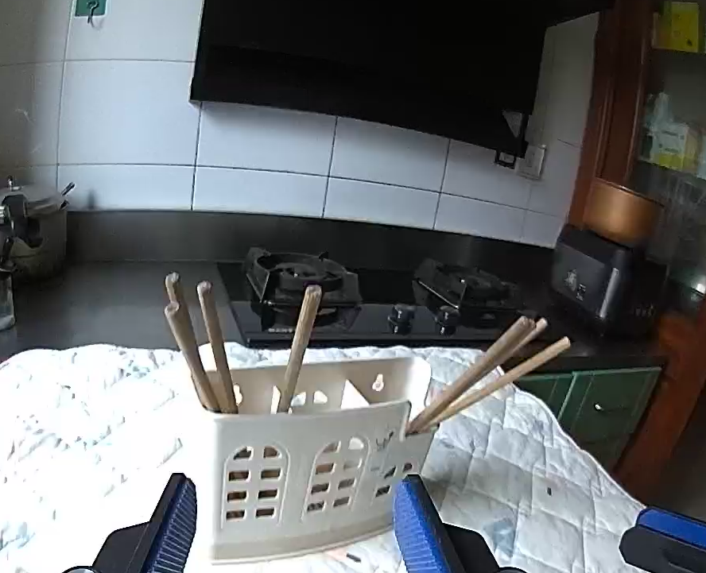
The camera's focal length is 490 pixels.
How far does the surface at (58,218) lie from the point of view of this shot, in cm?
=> 85 cm
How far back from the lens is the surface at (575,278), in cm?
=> 119 cm
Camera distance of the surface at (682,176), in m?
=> 1.18 m
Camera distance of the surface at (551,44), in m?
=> 1.30 m
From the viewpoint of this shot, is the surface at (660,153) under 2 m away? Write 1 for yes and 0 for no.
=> 1
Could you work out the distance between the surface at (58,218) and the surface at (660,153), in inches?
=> 63 in
